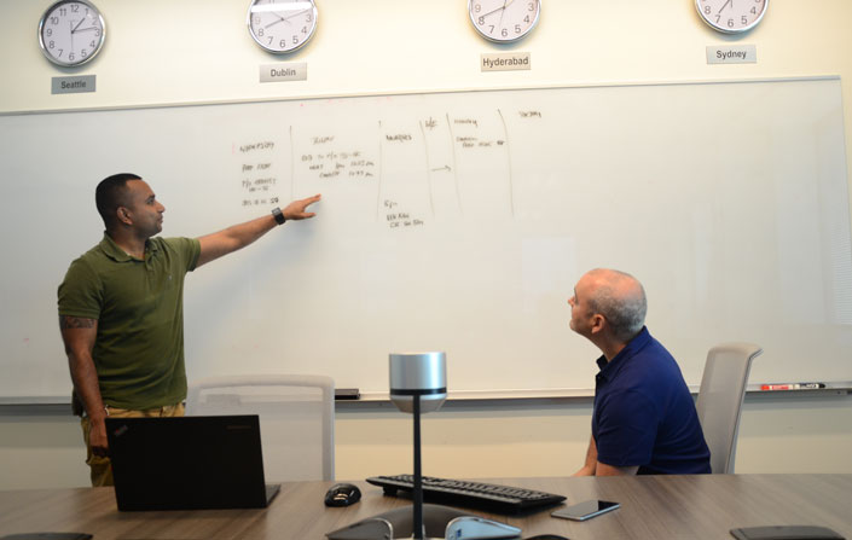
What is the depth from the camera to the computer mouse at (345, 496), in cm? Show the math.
Edges: (324, 496), (361, 495)
True span across the view ≈ 8.1 cm
Apparent span = √((361 − 324)² + (496 − 495)²) = 37 px
Focal length ≈ 690 px
Distance = focal length × true span ÷ apparent span = 690 × 8.1 ÷ 37 = 151.1 cm
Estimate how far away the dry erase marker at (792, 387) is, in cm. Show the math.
Edges: (760, 388), (826, 385)
True span across the view ≈ 28.7 cm
Apparent span = √((826 − 760)² + (388 − 385)²) = 66 px
Distance = focal length × true span ÷ apparent span = 690 × 28.7 ÷ 66 = 300.0 cm
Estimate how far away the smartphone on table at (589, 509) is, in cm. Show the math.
Edges: (555, 518), (617, 502)
True span across the view ≈ 12.5 cm
Apparent span = √((617 − 555)² + (518 − 502)²) = 64 px
Distance = focal length × true span ÷ apparent span = 690 × 12.5 ÷ 64 = 134.8 cm
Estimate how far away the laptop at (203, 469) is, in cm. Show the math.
Edges: (110, 465), (263, 461)
True span across the view ≈ 31.4 cm
Apparent span = √((263 − 110)² + (465 − 461)²) = 153 px
Distance = focal length × true span ÷ apparent span = 690 × 31.4 ÷ 153 = 141.6 cm
